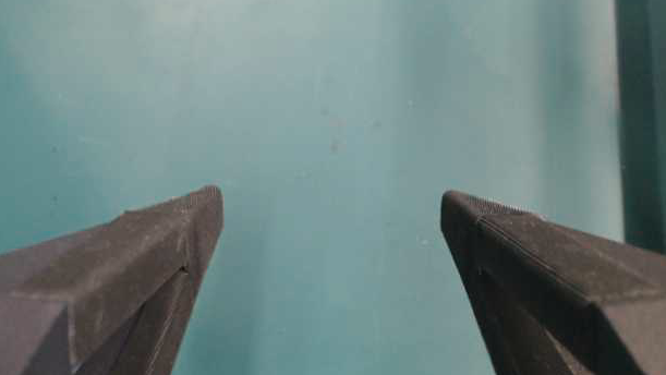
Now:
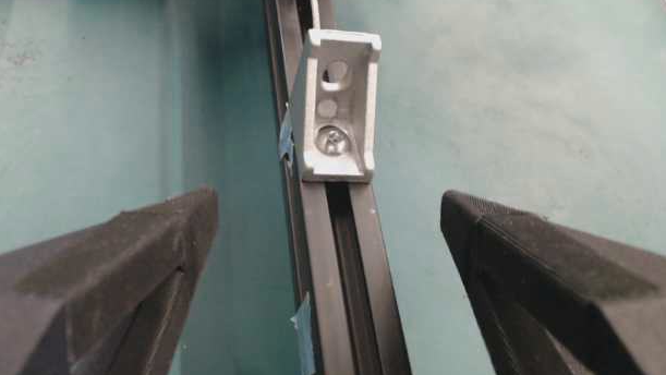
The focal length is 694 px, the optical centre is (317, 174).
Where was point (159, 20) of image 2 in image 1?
out of view
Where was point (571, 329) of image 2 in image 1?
on the gripper
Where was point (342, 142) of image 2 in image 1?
out of view
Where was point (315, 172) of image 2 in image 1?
out of view
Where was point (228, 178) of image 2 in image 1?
[651, 35]
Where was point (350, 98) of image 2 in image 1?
out of view
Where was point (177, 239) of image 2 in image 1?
on the gripper
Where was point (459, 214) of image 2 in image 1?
on the gripper
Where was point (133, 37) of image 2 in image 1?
out of view
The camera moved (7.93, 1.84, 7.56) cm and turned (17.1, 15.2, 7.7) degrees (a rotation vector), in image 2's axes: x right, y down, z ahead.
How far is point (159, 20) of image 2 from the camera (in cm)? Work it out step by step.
In image 1: out of view, so can't triangulate
Estimated depth ≈ 26.5 cm
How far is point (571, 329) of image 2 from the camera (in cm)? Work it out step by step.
In image 1: it moves with the camera, so can't triangulate
Estimated depth ≈ 9.6 cm
